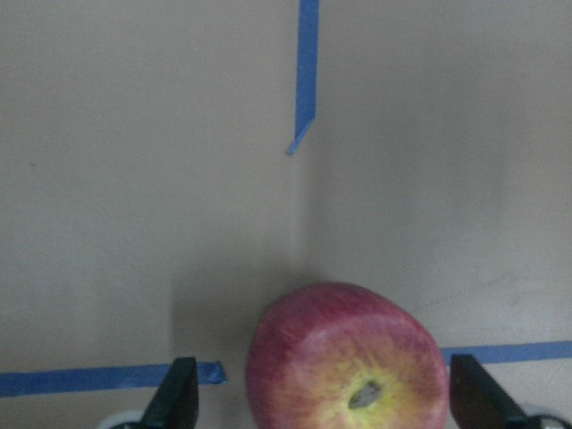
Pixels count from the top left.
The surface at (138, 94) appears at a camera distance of 0.18 m.
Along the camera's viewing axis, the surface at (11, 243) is 0.17 m out.
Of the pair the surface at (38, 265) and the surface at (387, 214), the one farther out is the surface at (387, 214).
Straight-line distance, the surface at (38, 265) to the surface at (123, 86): 0.08 m.
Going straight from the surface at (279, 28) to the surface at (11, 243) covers 0.15 m.
